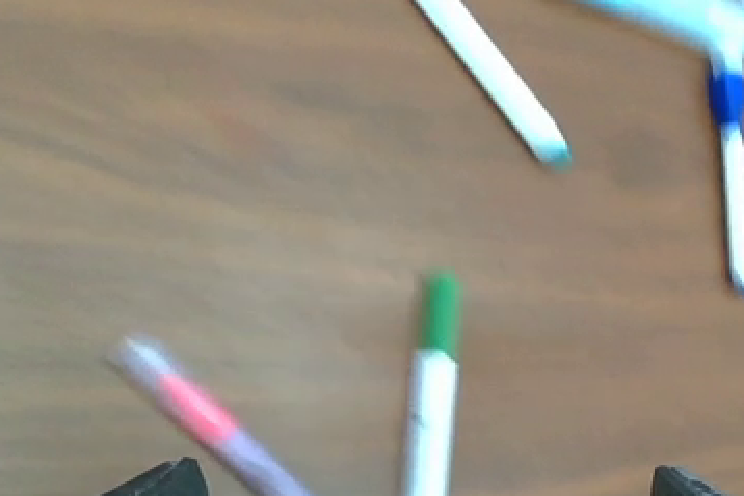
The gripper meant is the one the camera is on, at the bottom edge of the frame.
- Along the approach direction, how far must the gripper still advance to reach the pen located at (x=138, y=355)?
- Something like 83 mm.
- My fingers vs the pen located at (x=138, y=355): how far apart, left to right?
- Probably 92 mm to the left.
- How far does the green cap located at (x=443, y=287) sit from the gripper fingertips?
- About 154 mm straight-line.
